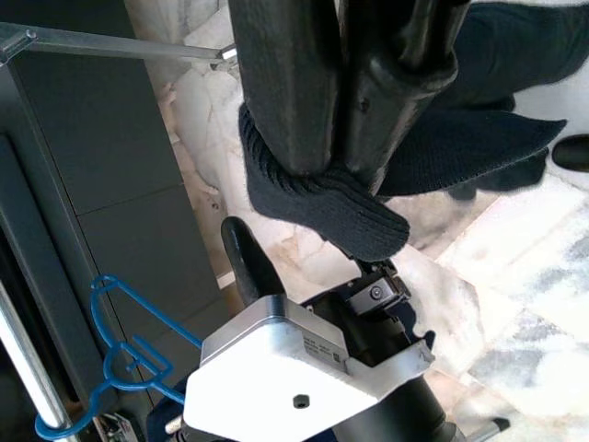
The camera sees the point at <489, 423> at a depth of 93.7 centimeters.
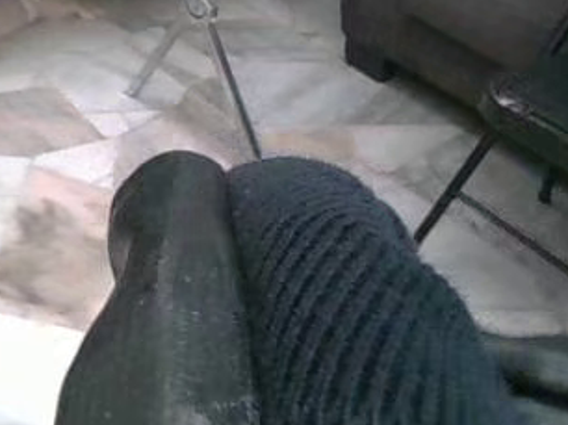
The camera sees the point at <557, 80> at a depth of 105.9 centimeters.
